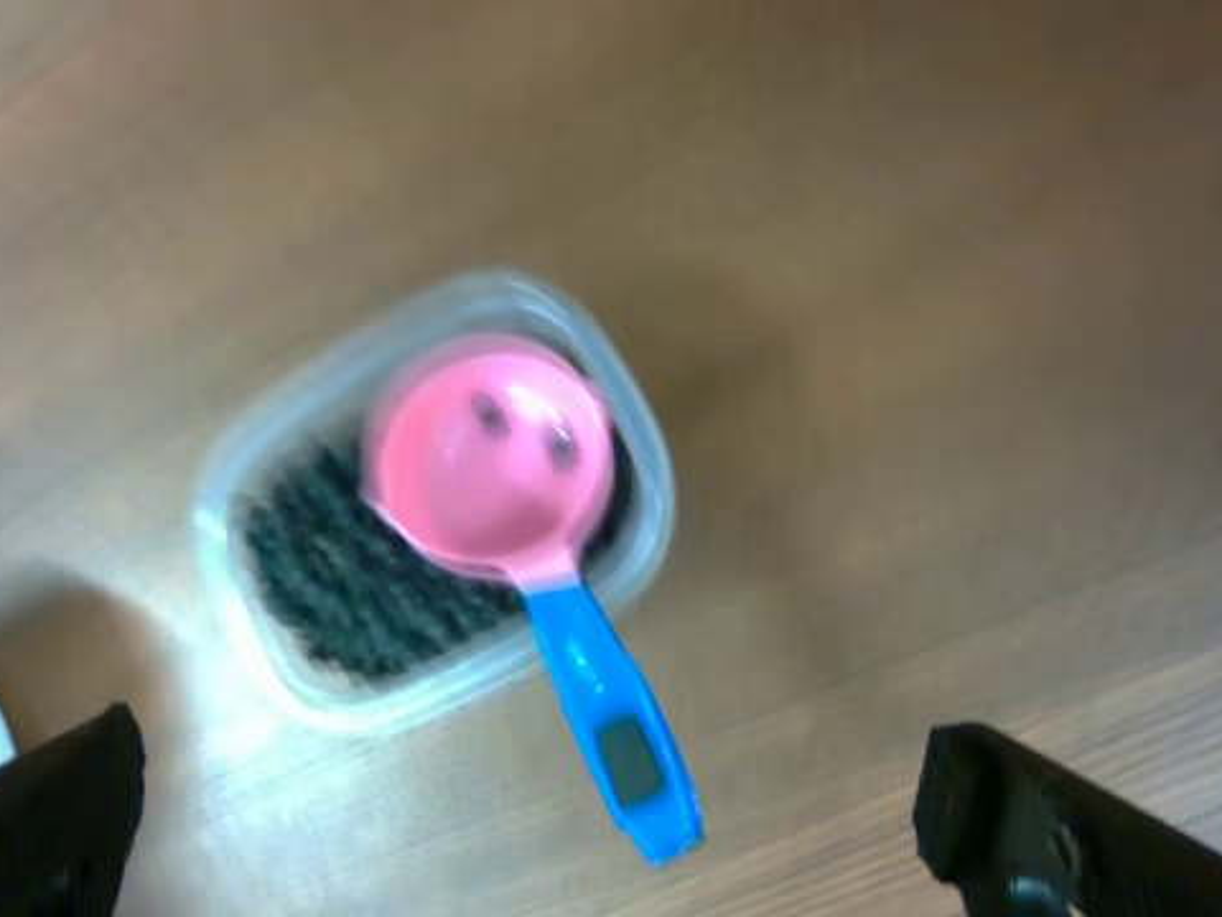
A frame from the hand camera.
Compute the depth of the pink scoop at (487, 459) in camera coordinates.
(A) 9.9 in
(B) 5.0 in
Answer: (A) 9.9 in
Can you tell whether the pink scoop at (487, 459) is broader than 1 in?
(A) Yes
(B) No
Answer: (A) Yes
